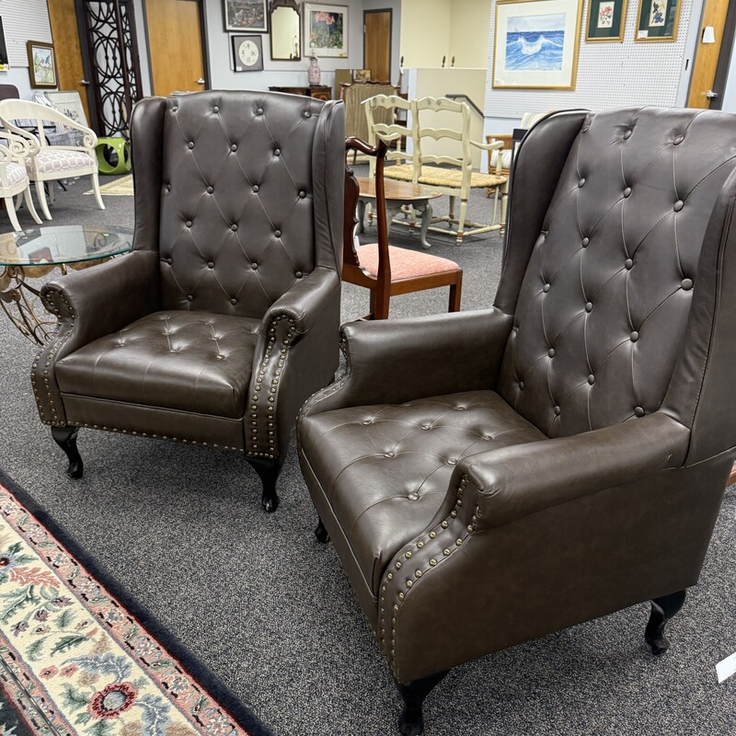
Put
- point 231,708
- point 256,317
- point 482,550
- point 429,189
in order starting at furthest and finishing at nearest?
point 429,189
point 256,317
point 231,708
point 482,550

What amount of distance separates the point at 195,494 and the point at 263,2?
9843 millimetres

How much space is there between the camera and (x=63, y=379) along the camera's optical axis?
1.96 metres

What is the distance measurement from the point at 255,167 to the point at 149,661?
1569 mm

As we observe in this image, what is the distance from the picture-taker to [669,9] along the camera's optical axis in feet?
19.9

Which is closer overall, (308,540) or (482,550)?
(482,550)

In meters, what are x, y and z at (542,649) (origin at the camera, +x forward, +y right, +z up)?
(1.53, 0.41, -0.66)

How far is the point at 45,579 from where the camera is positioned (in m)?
1.71

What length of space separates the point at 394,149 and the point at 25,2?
4.83 meters

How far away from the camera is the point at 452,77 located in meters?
7.64

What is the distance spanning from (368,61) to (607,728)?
1157 centimetres

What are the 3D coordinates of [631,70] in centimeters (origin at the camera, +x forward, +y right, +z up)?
(655, 264, 298)

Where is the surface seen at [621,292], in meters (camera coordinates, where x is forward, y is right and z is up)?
(1.47, 0.57, 0.17)

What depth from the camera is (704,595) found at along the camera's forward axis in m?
1.68

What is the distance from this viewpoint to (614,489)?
119cm

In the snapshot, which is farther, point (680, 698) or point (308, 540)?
point (308, 540)

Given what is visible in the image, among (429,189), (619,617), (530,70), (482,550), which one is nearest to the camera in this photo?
(482,550)

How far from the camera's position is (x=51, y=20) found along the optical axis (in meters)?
7.90

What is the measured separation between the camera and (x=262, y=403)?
72.6 inches

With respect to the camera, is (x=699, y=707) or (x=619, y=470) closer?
(x=619, y=470)

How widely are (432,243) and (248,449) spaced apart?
12.2 feet

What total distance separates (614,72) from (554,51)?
75cm

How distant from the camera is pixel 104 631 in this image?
5.09ft
